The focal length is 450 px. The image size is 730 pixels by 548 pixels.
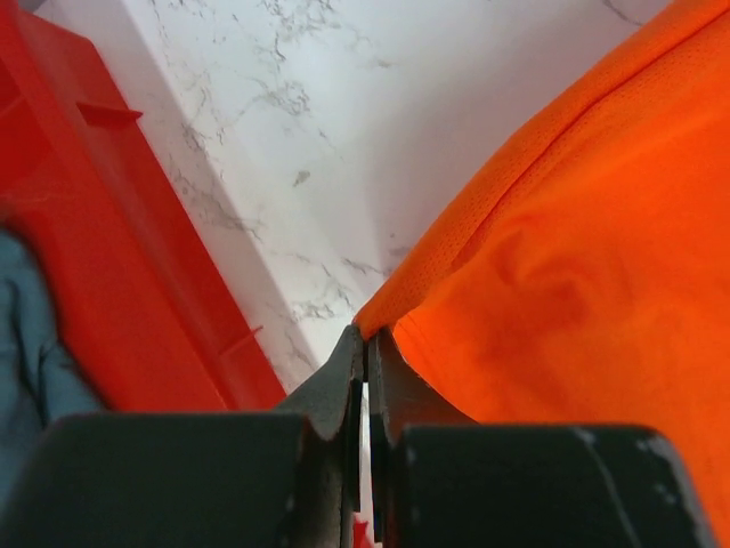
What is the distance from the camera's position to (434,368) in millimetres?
225

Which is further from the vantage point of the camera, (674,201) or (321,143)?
(321,143)

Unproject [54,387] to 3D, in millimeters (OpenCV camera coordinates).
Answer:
(-221, 78, 308)

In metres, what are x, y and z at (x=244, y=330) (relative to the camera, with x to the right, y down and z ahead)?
(-0.079, 0.034, 0.279)

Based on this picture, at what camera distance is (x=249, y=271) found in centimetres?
28.0

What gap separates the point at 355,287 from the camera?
26.7 cm

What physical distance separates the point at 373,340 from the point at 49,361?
0.293 metres

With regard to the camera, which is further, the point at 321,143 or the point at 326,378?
the point at 321,143

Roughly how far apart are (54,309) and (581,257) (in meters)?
0.339

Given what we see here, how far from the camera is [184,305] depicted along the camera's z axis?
212mm

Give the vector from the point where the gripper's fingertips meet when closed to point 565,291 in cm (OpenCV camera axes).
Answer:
(9.2, -1.1, 5.9)

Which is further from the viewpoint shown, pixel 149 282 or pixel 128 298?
pixel 128 298

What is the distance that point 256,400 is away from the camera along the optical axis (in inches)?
9.99

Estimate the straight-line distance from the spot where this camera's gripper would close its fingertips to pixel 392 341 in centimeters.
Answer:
2.8

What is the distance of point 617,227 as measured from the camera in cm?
19.7

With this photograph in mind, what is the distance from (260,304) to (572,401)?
0.187 meters

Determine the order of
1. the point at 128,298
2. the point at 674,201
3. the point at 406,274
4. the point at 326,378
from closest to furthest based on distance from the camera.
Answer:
the point at 326,378
the point at 406,274
the point at 674,201
the point at 128,298

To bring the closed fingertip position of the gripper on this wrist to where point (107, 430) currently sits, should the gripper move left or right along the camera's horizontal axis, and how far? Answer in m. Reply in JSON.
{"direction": "left", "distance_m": 0.018}

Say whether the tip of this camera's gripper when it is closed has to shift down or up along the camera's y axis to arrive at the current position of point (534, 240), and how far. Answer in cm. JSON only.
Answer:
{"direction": "up", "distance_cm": 3.5}

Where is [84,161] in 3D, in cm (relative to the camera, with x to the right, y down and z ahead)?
(-12.8, -5.1, 19.8)

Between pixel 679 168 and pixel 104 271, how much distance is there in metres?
0.331

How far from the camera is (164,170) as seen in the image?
0.910 ft

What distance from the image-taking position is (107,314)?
0.305m

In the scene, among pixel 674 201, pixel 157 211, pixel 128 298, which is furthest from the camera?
pixel 128 298

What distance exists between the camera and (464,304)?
22.0 centimetres

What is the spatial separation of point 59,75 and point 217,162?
0.278ft
